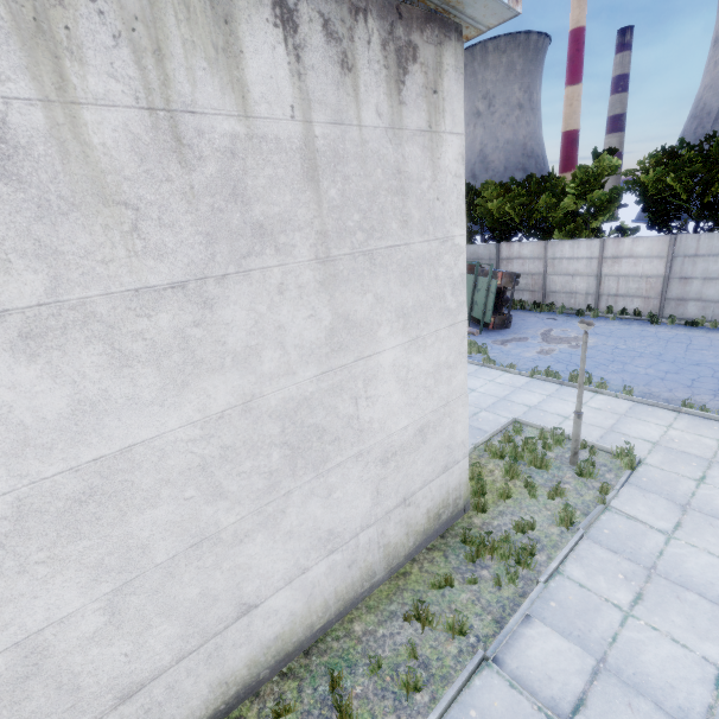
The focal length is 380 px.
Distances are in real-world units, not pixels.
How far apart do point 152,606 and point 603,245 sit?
22.3m

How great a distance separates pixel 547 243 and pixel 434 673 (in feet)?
70.0

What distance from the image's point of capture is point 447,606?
584 cm

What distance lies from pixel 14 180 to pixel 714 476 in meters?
11.6

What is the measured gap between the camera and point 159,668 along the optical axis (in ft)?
13.3

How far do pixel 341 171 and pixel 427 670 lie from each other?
21.0 feet

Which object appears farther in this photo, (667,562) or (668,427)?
(668,427)

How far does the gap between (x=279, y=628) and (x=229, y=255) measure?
4790mm

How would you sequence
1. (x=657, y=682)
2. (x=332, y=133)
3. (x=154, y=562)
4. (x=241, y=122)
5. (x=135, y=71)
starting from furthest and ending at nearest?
(x=657, y=682) > (x=332, y=133) > (x=154, y=562) > (x=241, y=122) > (x=135, y=71)

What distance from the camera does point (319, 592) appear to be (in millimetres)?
5411

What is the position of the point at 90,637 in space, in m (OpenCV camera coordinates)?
(-2.54, 2.63, 3.56)

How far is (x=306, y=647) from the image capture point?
17.9 feet

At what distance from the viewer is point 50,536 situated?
320 cm

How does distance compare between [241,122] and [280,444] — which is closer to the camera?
[241,122]

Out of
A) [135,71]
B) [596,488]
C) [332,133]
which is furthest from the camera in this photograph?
[596,488]

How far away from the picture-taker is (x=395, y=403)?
5.67 metres

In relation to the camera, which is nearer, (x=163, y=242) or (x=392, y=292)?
(x=163, y=242)

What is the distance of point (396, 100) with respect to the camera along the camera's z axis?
462cm

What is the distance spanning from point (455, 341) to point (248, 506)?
3.99 m

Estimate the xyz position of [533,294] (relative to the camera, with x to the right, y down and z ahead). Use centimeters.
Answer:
(1024, -383, 2253)

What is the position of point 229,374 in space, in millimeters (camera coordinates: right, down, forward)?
(-1354, 153, 3934)

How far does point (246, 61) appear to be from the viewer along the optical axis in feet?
11.4

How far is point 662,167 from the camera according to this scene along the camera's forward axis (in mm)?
19136
